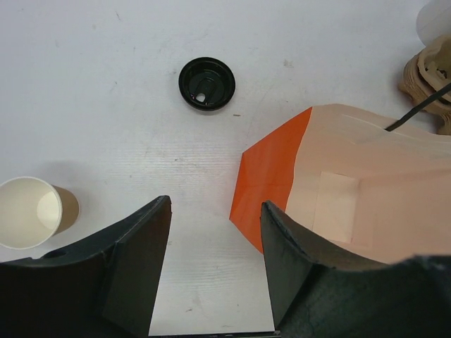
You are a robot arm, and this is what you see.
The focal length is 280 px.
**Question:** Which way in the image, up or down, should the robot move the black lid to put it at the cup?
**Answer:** down

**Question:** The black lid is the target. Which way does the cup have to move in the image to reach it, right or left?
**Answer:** right

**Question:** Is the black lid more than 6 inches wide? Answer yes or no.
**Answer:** no

